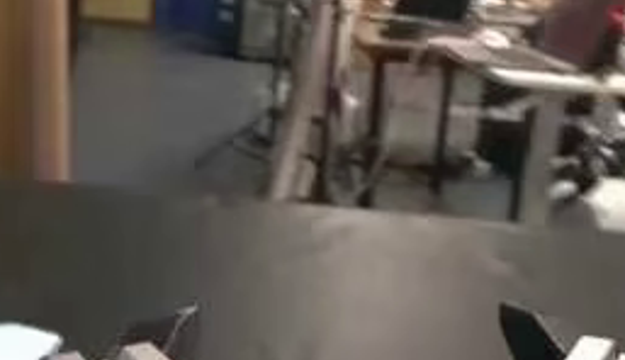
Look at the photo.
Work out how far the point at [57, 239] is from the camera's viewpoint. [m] 0.63
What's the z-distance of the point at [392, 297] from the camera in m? 0.58
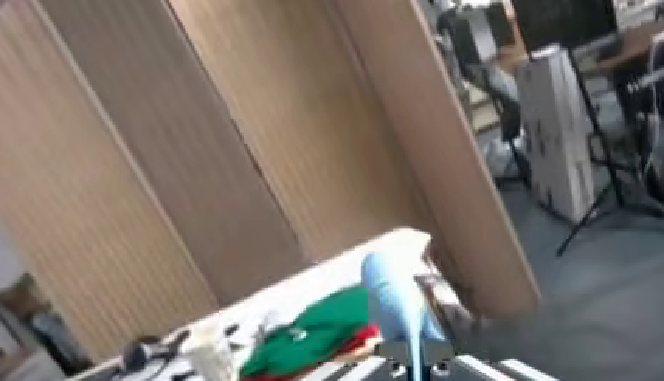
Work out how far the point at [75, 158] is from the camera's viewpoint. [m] 1.95
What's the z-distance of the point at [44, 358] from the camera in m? 3.01
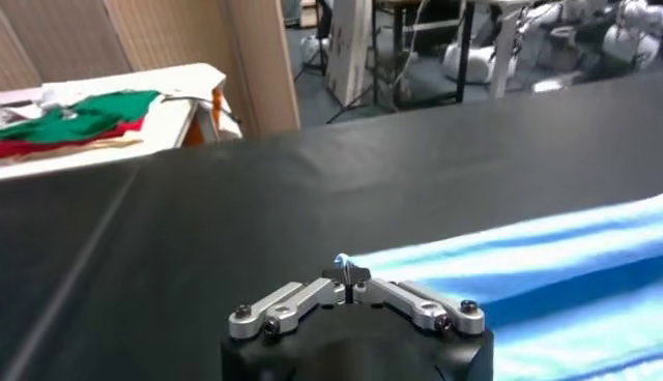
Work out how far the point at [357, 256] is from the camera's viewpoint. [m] 0.33
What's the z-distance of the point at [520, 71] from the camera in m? 2.94
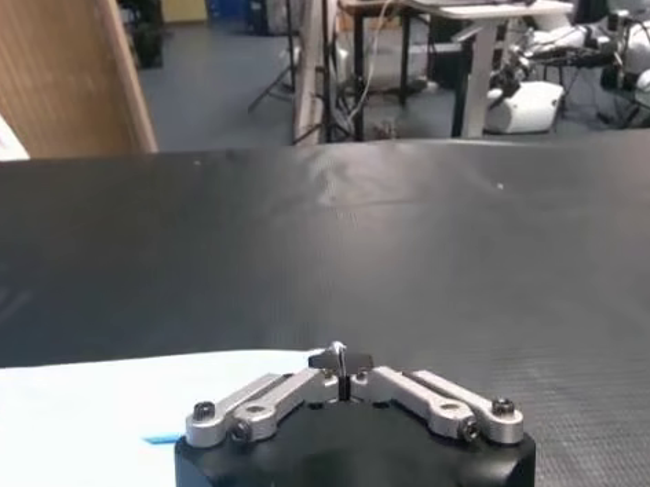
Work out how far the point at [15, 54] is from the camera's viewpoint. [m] 1.53
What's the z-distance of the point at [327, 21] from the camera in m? 1.95
